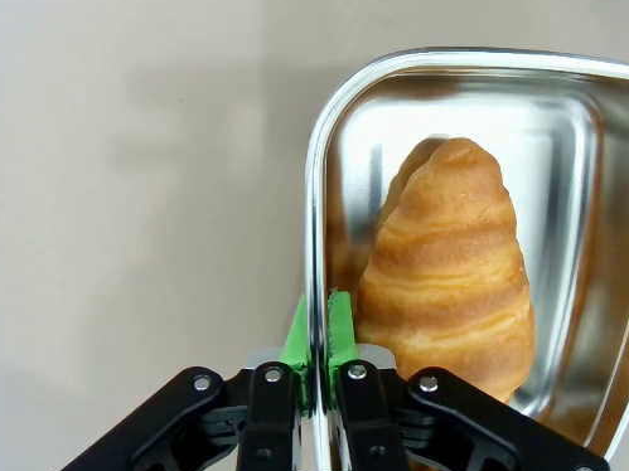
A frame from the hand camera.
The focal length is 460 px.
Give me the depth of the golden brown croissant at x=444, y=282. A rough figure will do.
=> 149 mm
